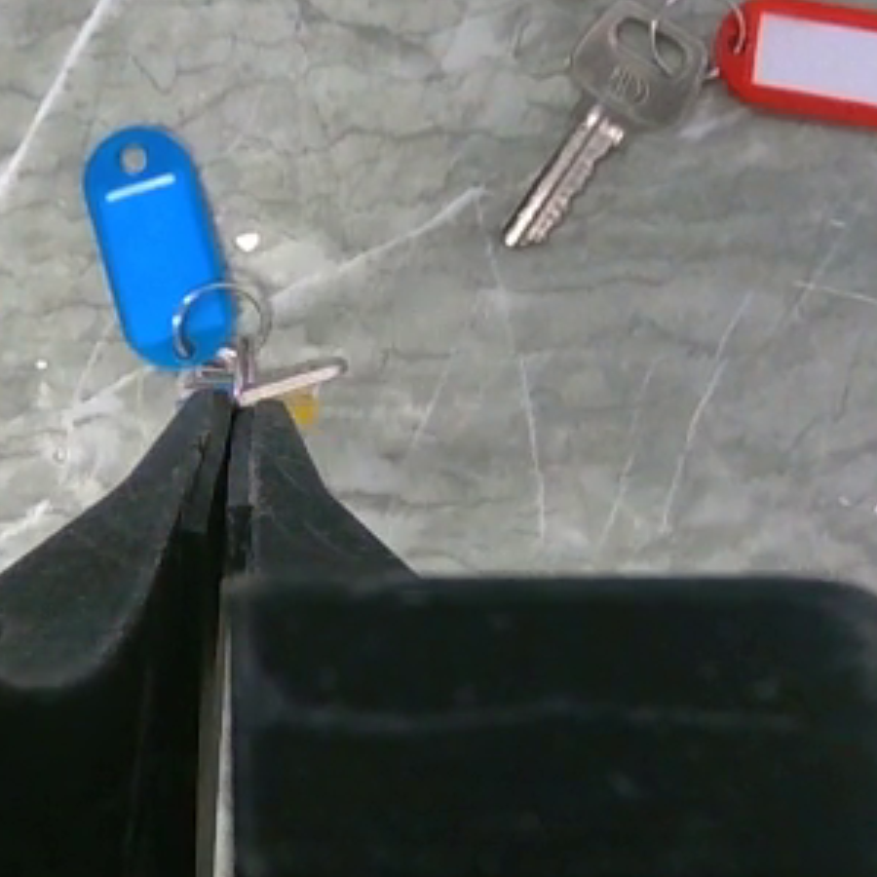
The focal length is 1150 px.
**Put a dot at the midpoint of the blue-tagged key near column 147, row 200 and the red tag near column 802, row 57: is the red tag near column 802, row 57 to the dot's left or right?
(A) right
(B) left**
(A) right

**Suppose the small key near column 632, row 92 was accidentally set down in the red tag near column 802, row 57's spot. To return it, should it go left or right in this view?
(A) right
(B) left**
(B) left

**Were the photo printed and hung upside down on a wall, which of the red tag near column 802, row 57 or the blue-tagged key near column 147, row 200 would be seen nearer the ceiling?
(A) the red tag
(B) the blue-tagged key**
(B) the blue-tagged key

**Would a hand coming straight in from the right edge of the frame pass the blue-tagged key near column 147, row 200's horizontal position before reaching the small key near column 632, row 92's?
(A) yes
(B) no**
(B) no

